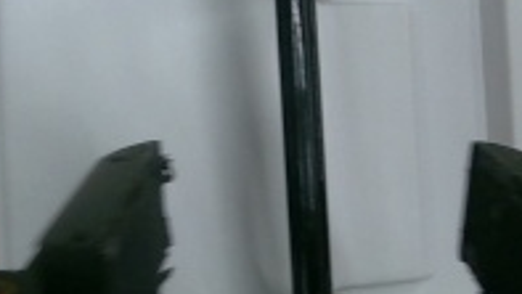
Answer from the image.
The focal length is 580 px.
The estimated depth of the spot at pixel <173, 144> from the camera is 0.148 meters.
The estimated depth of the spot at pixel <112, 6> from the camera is 0.147 meters.
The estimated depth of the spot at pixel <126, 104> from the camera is 0.144 meters.
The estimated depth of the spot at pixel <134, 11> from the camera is 0.148 meters.
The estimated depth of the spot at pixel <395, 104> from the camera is 0.165 meters.
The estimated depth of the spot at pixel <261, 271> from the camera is 0.154 meters.
